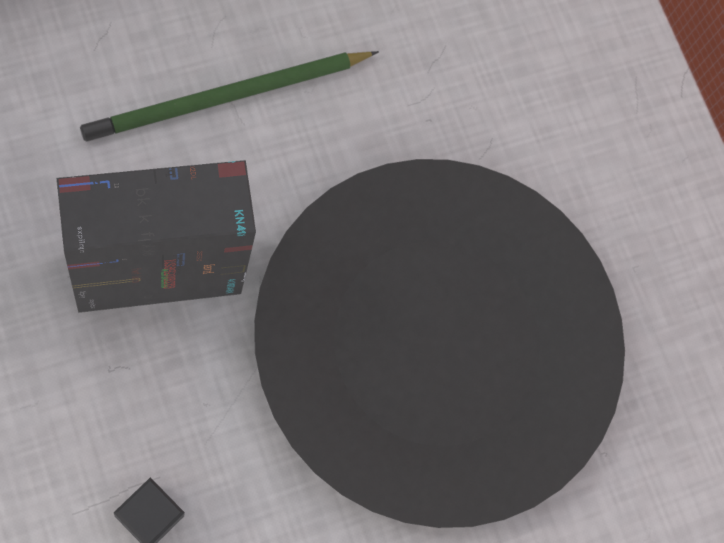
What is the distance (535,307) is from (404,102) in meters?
0.118

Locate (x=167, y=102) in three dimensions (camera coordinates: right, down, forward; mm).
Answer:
(-90, -78, 589)

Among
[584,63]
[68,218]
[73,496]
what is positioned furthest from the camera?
[584,63]

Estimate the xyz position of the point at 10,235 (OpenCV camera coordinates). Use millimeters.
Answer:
(-157, -16, 568)

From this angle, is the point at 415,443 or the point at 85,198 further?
the point at 415,443

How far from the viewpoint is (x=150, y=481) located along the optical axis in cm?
52.6

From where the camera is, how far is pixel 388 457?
55.6cm

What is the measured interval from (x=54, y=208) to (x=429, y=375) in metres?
0.186

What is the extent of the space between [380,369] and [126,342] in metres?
0.114

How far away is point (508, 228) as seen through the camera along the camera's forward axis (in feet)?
1.949

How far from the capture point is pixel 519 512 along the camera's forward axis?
55.2 cm

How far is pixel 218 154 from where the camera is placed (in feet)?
1.947

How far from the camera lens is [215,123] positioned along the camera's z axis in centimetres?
59.8

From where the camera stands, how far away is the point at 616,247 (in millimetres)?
611

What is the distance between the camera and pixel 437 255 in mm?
592

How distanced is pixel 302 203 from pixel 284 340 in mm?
71

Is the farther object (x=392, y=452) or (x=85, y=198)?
(x=392, y=452)
